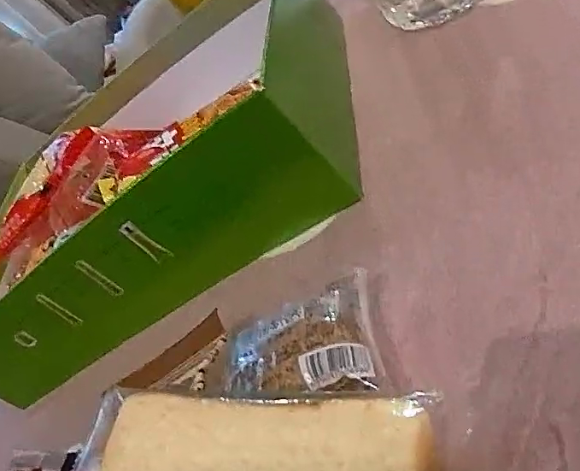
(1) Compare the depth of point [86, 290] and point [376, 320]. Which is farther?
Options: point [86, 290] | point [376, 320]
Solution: point [86, 290]
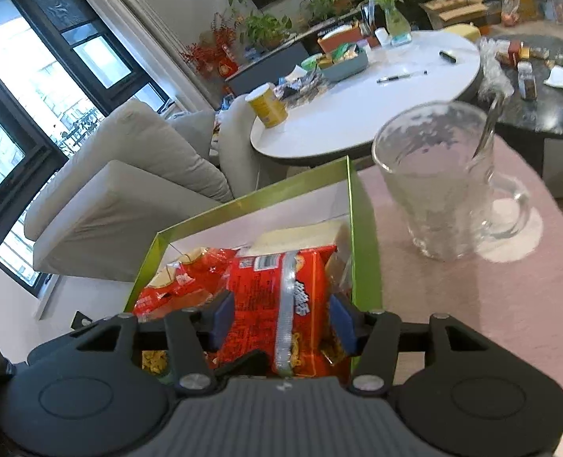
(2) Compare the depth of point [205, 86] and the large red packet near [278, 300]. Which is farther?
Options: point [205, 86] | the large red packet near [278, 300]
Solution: point [205, 86]
